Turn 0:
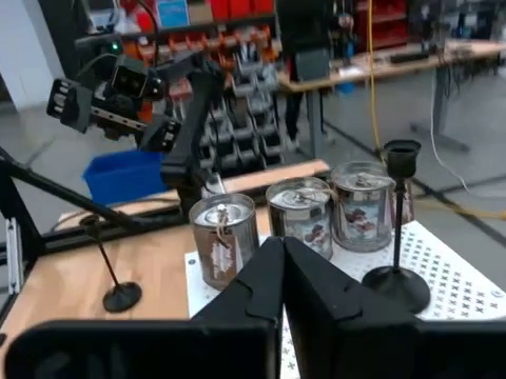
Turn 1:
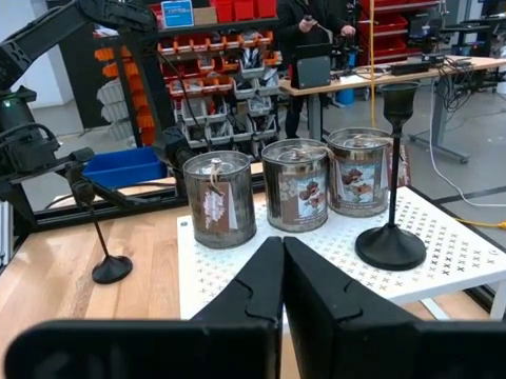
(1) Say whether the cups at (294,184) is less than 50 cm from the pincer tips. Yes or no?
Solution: Yes.
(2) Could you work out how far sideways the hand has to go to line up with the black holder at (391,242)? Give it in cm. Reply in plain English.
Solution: Roughly 13.3 cm to the right for the black holder at (391,242).
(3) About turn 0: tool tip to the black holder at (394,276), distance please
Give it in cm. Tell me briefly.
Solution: roughly 28.9 cm
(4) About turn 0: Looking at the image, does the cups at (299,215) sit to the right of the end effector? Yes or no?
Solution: Yes.
